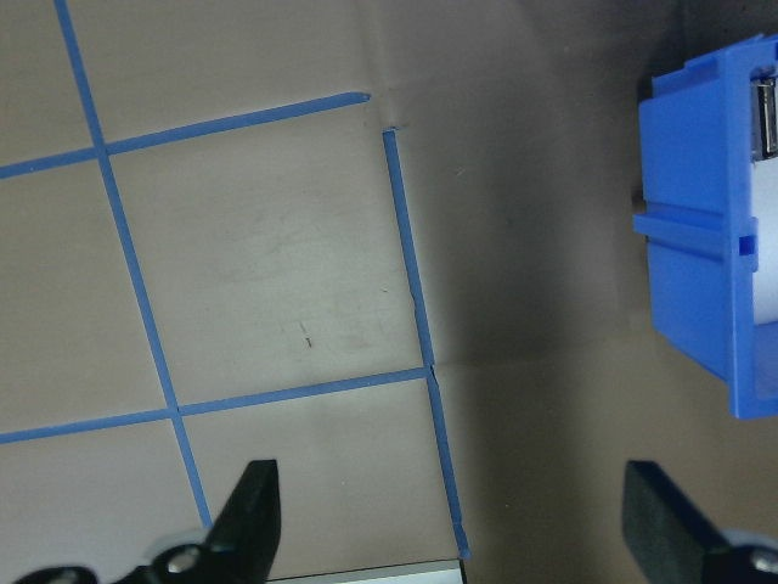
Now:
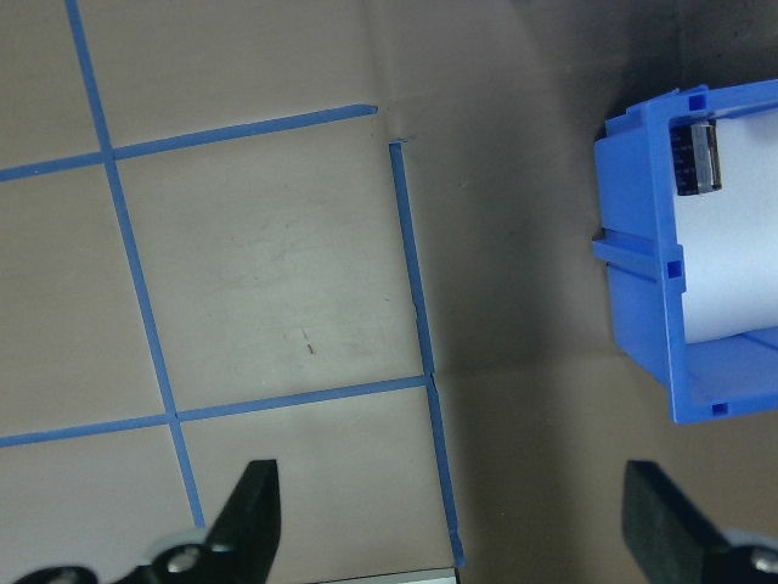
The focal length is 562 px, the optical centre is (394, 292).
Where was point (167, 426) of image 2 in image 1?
[169, 420]
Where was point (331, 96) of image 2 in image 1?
[322, 85]
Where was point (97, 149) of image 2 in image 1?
[90, 144]
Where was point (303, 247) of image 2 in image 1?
[298, 239]
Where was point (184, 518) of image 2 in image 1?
[189, 513]
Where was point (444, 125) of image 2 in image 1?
[439, 112]
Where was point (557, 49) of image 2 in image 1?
[554, 29]
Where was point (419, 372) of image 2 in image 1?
[419, 364]
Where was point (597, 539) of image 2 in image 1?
[604, 531]
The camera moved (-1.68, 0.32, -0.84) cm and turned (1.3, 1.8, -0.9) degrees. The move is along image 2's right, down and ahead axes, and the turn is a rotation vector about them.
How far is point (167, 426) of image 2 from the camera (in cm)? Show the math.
Same point in image 1: (169, 420)
Lens distortion: small
Without the rotation = (169, 420) rotated by (-1.3, -1.8, 0.9) degrees = (145, 432)
Parallax in x = 145 - 167 = -22 px
Pixels from centre = 145 - 394 = -249 px
Depth = (focal length * move right - pixels from centre * move ahead) / parallax = (562 * (-1.68) - (-249) * (-0.84)) / (-22) = (-944.16 - 209.16) / (-22) = -1153.32 / (-22) = 52.4 cm
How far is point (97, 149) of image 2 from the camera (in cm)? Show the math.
Same point in image 1: (90, 144)
Lens distortion: small
Without the rotation = (90, 144) rotated by (-1.3, -1.8, 0.9) degrees = (71, 150)
Parallax in x = 71 - 97 = -26 px
Pixels from centre = 71 - 394 = -323 px
Depth = (focal length * move right - pixels from centre * move ahead) / parallax = (562 * (-1.68) - (-323) * (-0.84)) / (-26) = (-944.16 - 271.32) / (-26) = -1215.48 / (-26) = 46.7 cm
